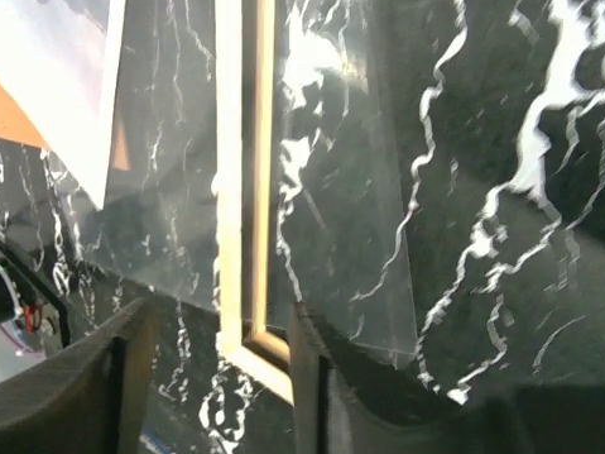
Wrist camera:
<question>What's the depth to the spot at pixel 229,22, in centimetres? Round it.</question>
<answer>Approximately 22 centimetres.</answer>
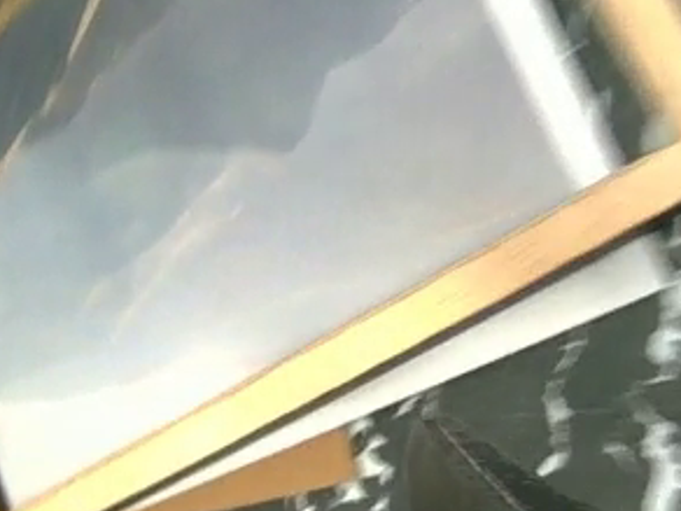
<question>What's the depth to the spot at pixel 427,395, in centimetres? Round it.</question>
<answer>Approximately 34 centimetres.</answer>
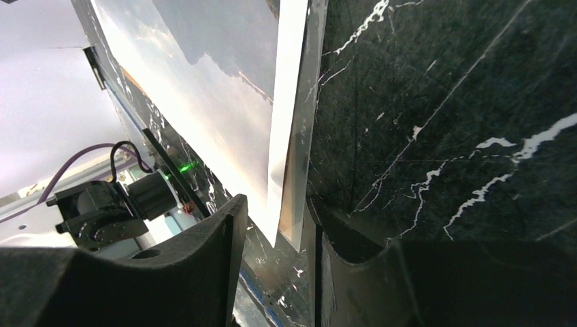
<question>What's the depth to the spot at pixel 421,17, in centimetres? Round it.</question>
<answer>Approximately 7 centimetres.</answer>
